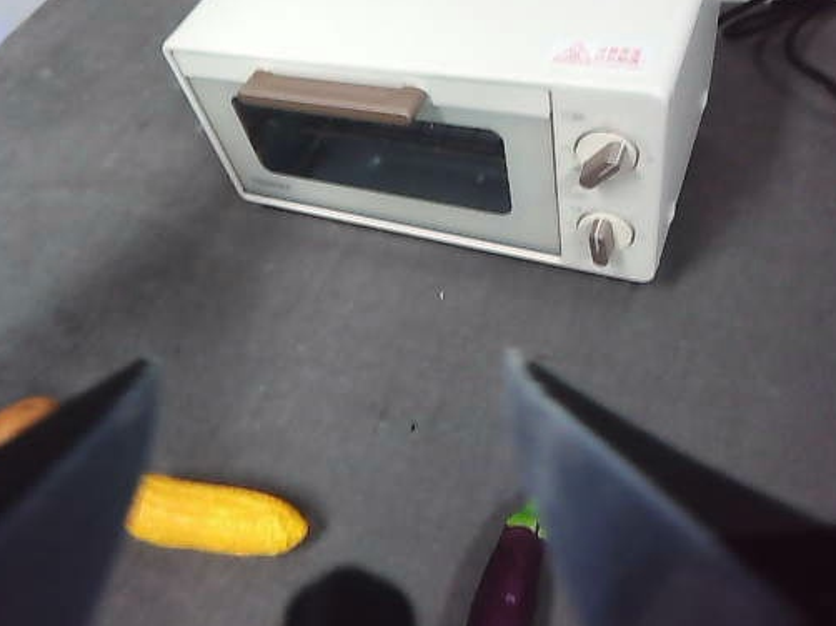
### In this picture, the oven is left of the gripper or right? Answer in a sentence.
The oven is positioned to the gripper's right.

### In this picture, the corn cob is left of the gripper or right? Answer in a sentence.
The corn cob is positioned to the gripper's left.

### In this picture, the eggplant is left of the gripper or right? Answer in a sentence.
The eggplant is positioned to the gripper's right.

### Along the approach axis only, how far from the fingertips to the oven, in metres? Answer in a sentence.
The gripper's remaining advance to be level with the oven is 0.358 m.

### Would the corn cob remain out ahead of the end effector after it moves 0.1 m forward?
yep

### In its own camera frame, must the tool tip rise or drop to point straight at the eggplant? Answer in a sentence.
In the wrist camera frame, the gripper points at the eggplant by going down.

